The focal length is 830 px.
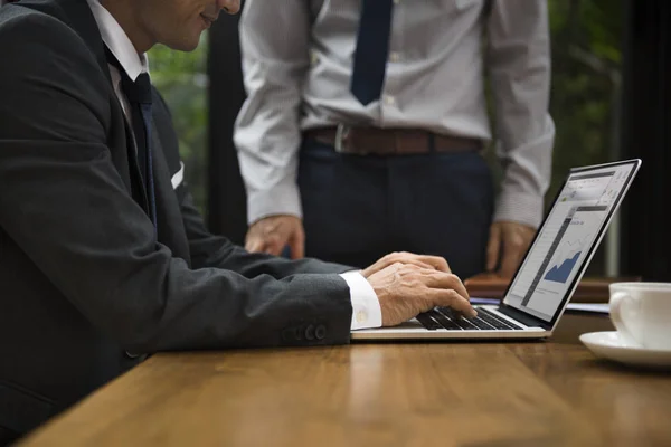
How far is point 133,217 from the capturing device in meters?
1.07

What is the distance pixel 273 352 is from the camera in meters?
1.05

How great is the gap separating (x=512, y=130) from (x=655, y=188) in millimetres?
1315

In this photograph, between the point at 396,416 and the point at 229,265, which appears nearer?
the point at 396,416

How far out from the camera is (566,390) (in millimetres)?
827

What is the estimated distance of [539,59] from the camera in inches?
88.7

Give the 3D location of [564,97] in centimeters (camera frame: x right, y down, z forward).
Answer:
(91, -50, 330)

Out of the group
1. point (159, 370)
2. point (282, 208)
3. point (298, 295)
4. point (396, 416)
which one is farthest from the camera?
point (282, 208)

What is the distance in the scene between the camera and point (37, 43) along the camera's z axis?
1107 mm

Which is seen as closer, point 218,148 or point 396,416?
point 396,416

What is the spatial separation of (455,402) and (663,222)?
9.23 feet

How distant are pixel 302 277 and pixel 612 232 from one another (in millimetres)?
2579

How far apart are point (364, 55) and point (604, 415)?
1470 mm

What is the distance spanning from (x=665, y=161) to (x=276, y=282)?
2.58 meters

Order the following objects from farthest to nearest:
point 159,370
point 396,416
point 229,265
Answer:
1. point 229,265
2. point 159,370
3. point 396,416

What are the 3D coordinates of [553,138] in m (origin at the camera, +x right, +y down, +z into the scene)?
(0.59, -0.23, 2.27)

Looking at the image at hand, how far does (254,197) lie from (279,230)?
0.13 m

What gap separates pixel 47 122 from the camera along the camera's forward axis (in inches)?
42.1

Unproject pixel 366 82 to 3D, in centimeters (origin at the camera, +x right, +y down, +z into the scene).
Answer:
(8, -35, 206)

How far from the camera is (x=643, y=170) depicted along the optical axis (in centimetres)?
332

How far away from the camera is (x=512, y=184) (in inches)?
86.4

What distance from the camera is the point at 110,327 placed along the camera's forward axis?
1043mm

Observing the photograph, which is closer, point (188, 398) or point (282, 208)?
point (188, 398)
